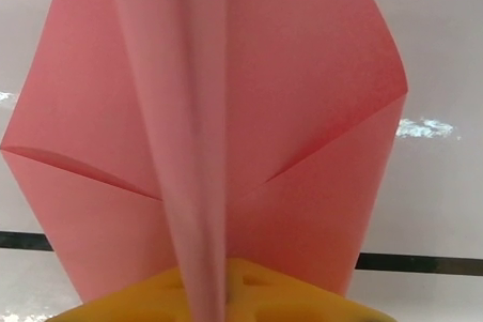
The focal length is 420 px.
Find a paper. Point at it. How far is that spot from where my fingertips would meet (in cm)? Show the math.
Where the fingertips would meet: at (215, 281), depth: about 9.3 cm
Paper: at (207, 112), depth: about 8.9 cm
Forward = object depth - fingertip depth = 8.9 - 9.3 = -0.4 cm
Right of the fingertips: about -0.2 cm
Down from the fingertips: about -3.7 cm
Total distance = sqrt(forward^2 + right^2 + down^2) = sqrt((-0.4)^2 + (-0.2)^2 + (-3.7)^2) = 3.7 cm
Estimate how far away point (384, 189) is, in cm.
9.2
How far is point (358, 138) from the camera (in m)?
0.086
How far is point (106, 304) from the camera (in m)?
0.070
